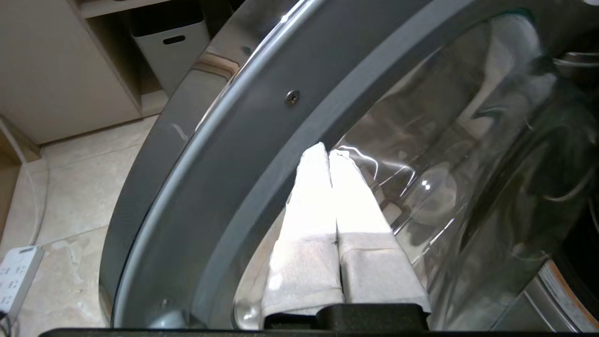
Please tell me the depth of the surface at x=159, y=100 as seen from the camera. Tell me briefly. The distance from the camera to the surface at x=159, y=100 is 110.8 centimetres.
